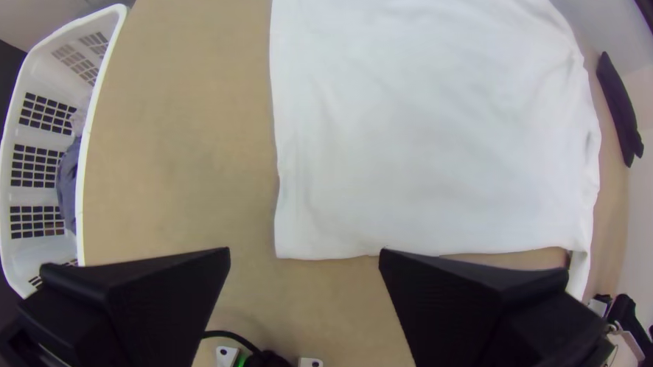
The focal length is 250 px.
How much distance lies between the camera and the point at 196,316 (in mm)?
71

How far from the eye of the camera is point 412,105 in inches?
9.47

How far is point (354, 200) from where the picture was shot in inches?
9.12

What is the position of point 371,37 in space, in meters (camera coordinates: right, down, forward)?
(0.051, -0.159, 0.241)

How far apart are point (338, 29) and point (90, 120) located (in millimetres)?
329

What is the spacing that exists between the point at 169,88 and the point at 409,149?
25.8 centimetres

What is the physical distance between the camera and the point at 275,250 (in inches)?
8.86

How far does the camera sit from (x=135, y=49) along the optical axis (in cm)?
22.1

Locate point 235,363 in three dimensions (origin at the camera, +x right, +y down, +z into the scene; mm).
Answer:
(-87, 181, 195)

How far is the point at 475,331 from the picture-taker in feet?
0.147

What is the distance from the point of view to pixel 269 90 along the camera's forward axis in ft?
0.757

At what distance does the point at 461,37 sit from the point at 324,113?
21.5cm

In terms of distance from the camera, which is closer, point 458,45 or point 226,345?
point 226,345

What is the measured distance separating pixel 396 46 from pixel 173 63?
24.8cm

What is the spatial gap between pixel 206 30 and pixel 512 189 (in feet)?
1.318

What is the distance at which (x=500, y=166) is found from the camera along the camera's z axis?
24.6 centimetres

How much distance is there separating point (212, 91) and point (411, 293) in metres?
0.245

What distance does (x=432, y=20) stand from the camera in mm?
249

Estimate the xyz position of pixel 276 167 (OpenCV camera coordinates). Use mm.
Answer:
(-45, -15, 228)
